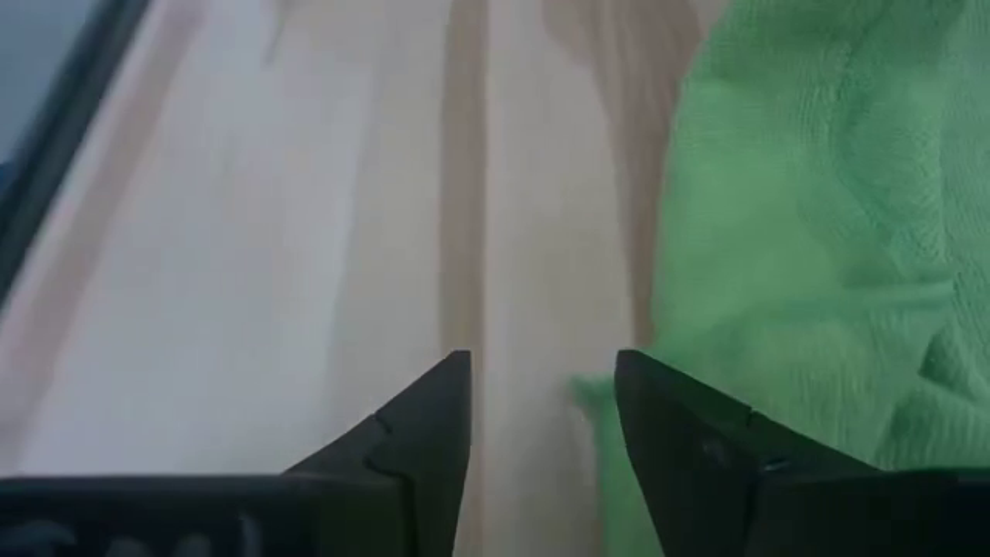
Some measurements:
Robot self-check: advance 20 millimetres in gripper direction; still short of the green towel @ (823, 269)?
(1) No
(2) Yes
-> 2
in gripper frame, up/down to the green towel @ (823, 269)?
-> 10 millimetres up
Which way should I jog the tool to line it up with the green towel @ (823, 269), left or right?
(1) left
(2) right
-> 2
